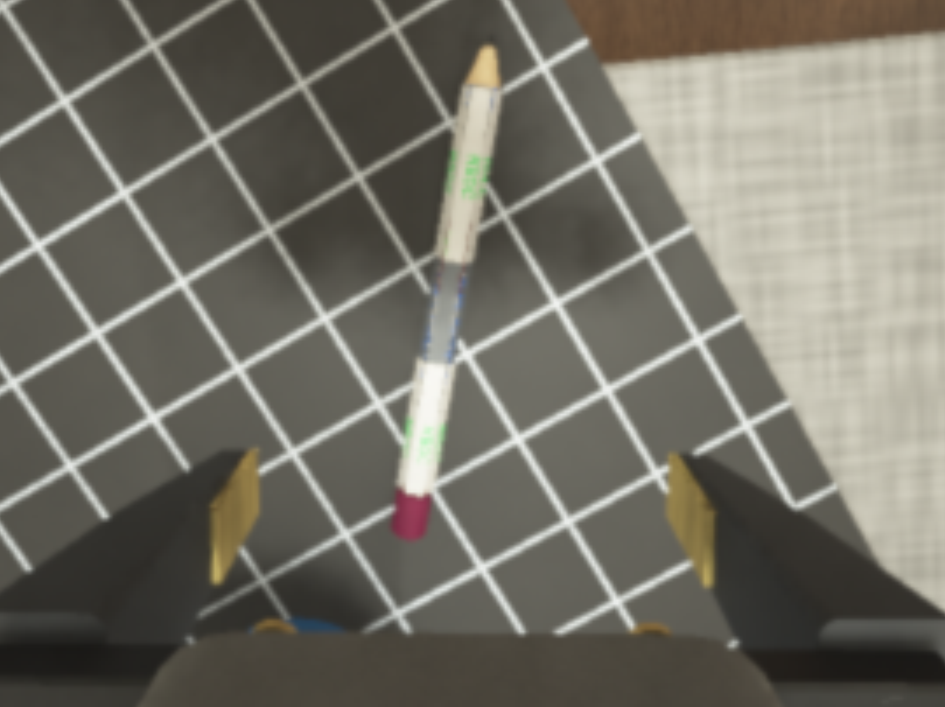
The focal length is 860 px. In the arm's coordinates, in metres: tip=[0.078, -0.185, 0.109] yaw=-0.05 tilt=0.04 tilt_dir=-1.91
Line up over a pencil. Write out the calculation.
Pencil: pixel (446, 295)
Where the gripper would land: (468, 317)
Gap right in the picture ~ -0.005 m
Gap up in the picture ~ 0.008 m
Picture right, in the arm's axes = (cos(yaw), sin(yaw)) = (cos(-0.05), sin(-0.05)) = (0.999, -0.050)
Picture up, in the arm's axes = (-sin(yaw), cos(yaw)) = (0.050, 0.999)
Move = gap right * picture right + gap up * picture up = -0.005 * (0.999, -0.050) + 0.008 * (0.050, 0.999) = (-0.005, 0.008) m
Target = tip + move = (0.078, -0.185) + (-0.005, 0.008) = (0.073, -0.177) m
Distance to move = sqrt((-0.005)**2 + 0.008**2) = 0.009 m
Lined up before moving (within 0.02 m)? 0.009 < 0.02, so yes
